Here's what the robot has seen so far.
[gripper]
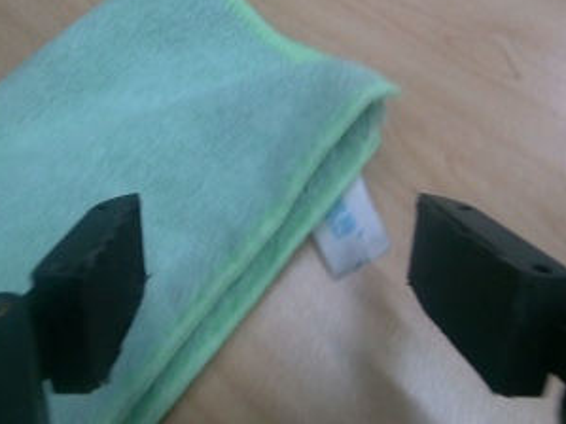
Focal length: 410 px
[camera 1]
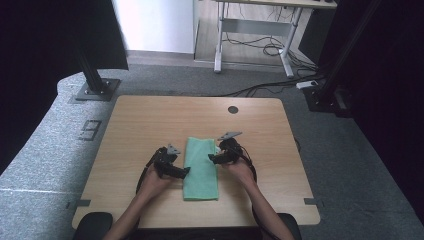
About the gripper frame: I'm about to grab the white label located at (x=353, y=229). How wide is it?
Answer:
about 2.3cm
